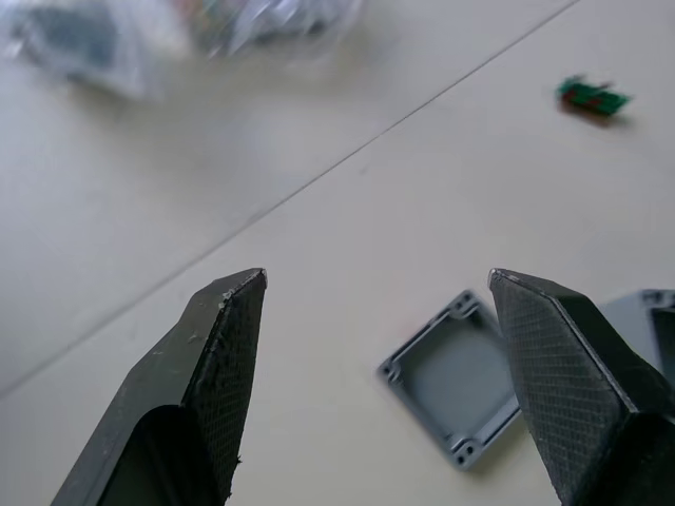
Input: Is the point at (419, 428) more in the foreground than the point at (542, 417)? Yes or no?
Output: no
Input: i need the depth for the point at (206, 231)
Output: Depth: 25.5 centimetres.
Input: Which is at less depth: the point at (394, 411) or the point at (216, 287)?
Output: The point at (216, 287) sits closer.
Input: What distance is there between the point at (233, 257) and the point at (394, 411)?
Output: About 13.0 centimetres, straight-line.
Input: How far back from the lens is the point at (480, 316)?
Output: Approximately 24.8 centimetres.
